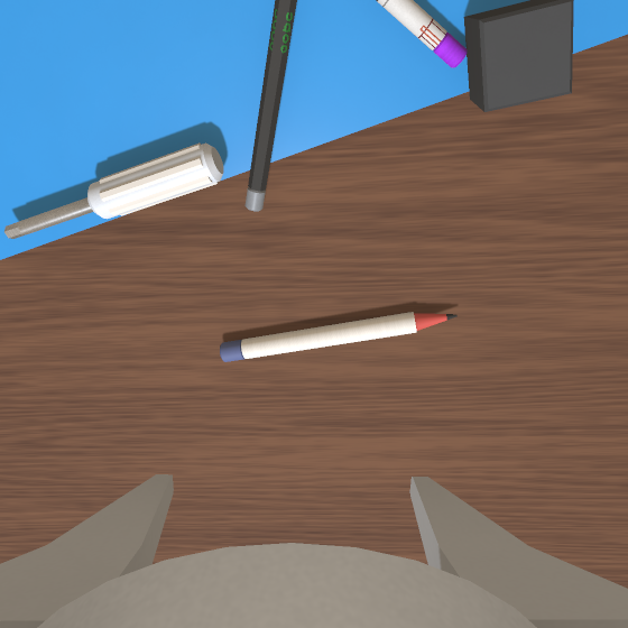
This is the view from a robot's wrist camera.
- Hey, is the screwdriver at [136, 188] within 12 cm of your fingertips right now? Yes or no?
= No.
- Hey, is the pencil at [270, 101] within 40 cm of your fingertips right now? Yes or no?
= Yes.
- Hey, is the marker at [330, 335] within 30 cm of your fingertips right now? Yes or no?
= Yes.
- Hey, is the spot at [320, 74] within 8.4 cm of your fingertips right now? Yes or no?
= No.
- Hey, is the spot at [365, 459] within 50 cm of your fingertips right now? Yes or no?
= Yes.
